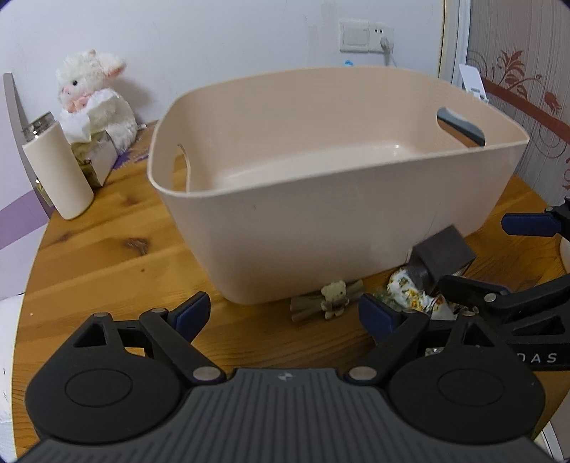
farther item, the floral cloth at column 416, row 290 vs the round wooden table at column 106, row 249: The round wooden table
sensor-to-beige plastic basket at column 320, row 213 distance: 12.9 centimeters
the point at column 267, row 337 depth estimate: 18.5 centimeters
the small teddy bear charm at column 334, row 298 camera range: 18.3 centimeters
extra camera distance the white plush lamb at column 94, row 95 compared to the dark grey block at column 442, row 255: 17.3 centimeters
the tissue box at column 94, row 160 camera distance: 33.3 centimeters
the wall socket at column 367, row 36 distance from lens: 54.5 centimeters
